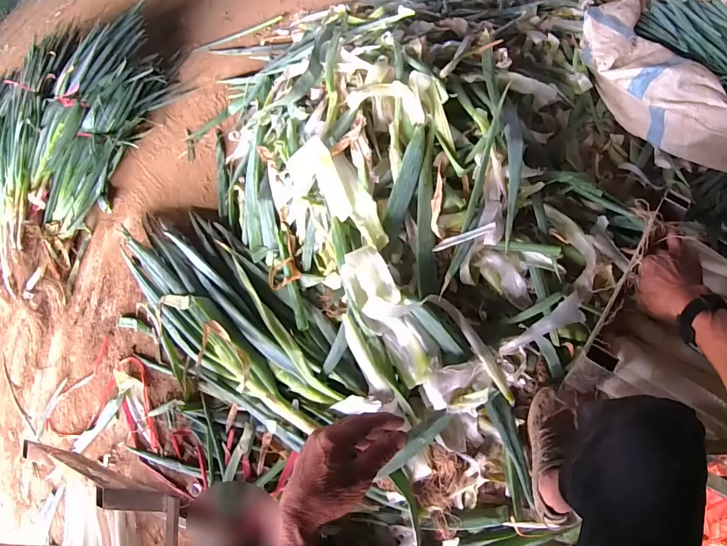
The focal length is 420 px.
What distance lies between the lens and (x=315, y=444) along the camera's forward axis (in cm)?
36.3

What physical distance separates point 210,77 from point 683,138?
154.8 cm

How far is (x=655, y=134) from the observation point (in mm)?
800

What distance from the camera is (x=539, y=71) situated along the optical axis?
3.209 ft

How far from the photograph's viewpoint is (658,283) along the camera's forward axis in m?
0.41

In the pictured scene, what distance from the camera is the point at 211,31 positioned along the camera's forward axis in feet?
5.40

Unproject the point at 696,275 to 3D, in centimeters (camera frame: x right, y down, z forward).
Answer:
(39.8, 0.9, 39.5)

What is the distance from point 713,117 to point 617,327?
1.993ft

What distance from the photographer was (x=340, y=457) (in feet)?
1.15

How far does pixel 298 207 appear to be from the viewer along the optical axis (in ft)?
2.90

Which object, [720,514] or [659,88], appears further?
[659,88]

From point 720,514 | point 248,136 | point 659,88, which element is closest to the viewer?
point 720,514

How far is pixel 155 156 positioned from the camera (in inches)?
51.87

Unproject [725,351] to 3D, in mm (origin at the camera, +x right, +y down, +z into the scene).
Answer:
(327, 81, 279)

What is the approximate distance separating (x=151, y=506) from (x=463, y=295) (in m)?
0.76

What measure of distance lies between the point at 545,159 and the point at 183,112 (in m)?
1.27

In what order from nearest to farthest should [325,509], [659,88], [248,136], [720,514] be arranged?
[325,509] → [720,514] → [659,88] → [248,136]

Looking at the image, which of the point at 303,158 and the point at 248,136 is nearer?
the point at 303,158

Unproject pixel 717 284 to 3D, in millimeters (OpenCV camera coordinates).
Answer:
(492, 25, 442)

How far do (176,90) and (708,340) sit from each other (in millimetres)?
1775

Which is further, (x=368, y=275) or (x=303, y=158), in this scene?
(x=303, y=158)

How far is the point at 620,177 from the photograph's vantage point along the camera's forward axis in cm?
84.6

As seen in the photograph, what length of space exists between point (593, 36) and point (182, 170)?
1259mm
